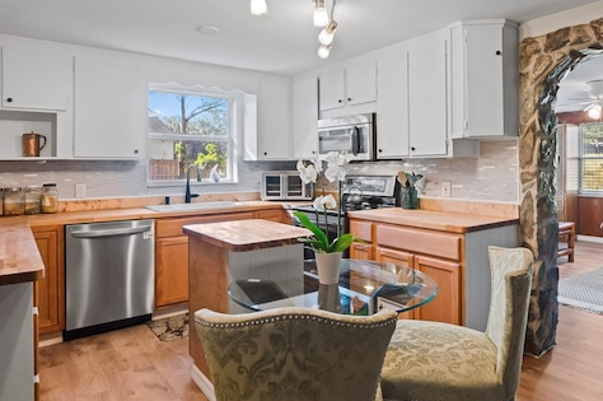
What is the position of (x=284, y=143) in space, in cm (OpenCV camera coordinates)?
(-18, -63, 476)

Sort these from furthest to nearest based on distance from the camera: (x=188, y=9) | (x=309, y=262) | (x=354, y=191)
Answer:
(x=354, y=191) → (x=188, y=9) → (x=309, y=262)

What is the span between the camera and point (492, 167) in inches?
126

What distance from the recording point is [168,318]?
381cm

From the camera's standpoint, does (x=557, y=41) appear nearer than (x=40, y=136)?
Yes

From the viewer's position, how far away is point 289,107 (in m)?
4.79

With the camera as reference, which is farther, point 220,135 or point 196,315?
point 220,135

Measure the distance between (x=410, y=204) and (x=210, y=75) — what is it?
7.61 feet

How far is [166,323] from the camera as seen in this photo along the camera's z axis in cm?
369

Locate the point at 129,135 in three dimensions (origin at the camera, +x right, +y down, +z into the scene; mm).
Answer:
(-1485, -569, 3889)

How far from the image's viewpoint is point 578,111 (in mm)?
6932

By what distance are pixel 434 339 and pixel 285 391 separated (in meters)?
1.00

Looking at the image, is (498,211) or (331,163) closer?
(331,163)

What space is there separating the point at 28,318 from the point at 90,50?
2684 millimetres

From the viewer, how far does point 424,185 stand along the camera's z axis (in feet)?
12.2

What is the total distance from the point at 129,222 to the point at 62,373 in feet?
3.69

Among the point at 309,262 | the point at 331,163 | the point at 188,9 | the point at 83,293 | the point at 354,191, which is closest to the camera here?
the point at 331,163

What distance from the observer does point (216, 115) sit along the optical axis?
15.5 ft

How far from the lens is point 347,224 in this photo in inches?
142

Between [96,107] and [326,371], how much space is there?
342 cm

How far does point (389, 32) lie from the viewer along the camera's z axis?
3.17 meters

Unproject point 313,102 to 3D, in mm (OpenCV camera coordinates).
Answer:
(132, -1020, 4471)

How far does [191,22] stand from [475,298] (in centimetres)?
269
